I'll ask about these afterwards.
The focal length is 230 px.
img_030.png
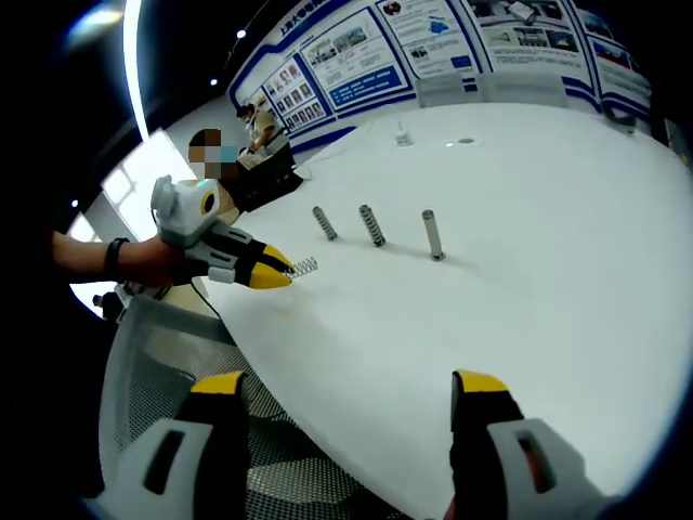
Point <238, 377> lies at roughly 4 inches from the camera.
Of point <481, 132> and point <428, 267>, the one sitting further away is point <481, 132>.
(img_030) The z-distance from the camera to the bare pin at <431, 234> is 8 inches.
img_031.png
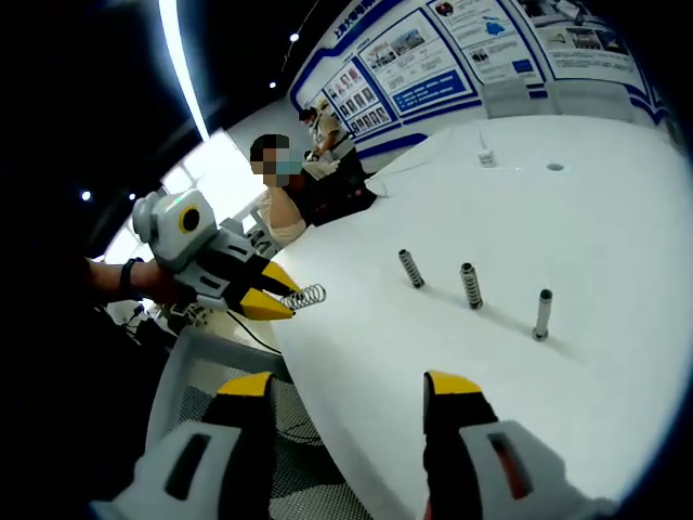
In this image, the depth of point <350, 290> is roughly 15 inches.
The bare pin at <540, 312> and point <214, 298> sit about 11 inches from each other.
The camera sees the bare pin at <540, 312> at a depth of 5 inches.
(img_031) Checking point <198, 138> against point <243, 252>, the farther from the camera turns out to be point <198, 138>.
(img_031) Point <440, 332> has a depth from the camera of 9 inches.
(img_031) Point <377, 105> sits 97 inches from the camera.
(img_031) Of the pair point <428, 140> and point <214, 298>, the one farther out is point <428, 140>.
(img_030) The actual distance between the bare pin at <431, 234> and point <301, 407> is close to 8 inches.
